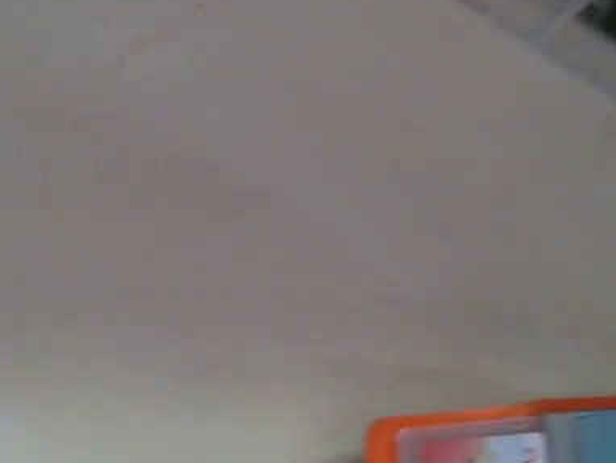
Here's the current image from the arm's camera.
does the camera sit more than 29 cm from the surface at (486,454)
No

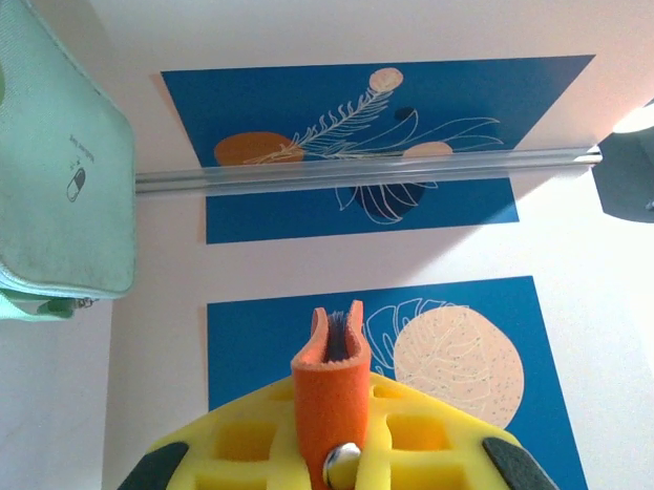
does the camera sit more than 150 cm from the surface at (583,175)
No

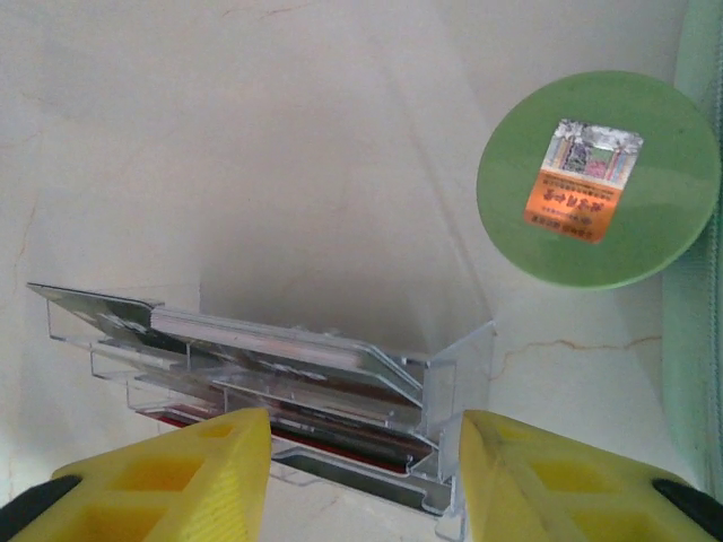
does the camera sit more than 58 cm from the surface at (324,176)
No

